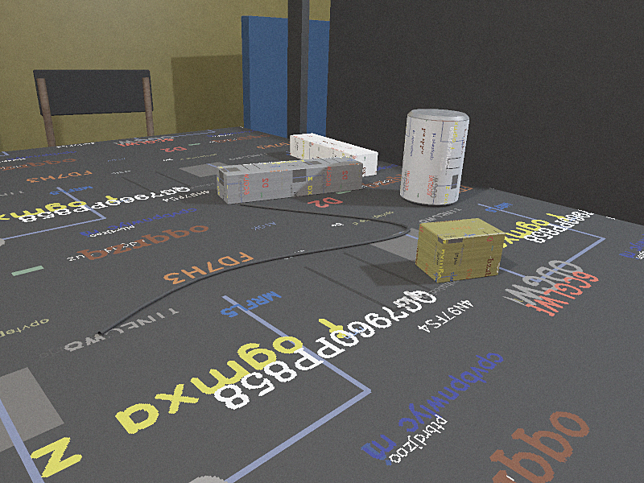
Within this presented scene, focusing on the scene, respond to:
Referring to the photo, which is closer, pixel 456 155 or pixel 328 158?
pixel 456 155

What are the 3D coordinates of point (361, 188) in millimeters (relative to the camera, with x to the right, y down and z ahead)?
(53, -72, 682)

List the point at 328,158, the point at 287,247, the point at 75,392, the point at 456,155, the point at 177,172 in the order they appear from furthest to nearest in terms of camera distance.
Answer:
1. the point at 177,172
2. the point at 328,158
3. the point at 456,155
4. the point at 287,247
5. the point at 75,392

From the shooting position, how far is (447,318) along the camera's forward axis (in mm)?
372

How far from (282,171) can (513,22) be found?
57.8 cm

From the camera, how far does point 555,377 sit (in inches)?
12.20

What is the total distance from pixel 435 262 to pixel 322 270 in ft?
0.319

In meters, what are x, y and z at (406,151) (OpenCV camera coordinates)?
(0.105, -0.111, 0.618)

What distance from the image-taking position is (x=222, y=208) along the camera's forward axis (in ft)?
1.928

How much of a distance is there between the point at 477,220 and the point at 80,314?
0.336 metres

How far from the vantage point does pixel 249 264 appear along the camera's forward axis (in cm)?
44.4

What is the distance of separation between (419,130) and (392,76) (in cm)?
58.7

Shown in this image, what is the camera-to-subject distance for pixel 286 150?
896 millimetres

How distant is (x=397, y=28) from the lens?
1088mm

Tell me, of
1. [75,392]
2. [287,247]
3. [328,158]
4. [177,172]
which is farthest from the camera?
[177,172]

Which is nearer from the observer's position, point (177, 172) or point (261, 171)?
point (261, 171)

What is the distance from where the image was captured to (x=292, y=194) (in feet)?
2.089

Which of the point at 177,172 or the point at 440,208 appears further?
the point at 177,172

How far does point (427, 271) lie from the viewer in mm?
438

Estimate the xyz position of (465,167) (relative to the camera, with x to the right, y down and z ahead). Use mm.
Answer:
(300, -154, 1048)

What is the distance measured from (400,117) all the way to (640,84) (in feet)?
1.561

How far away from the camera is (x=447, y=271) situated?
0.424 meters

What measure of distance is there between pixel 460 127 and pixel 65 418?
49.4 centimetres
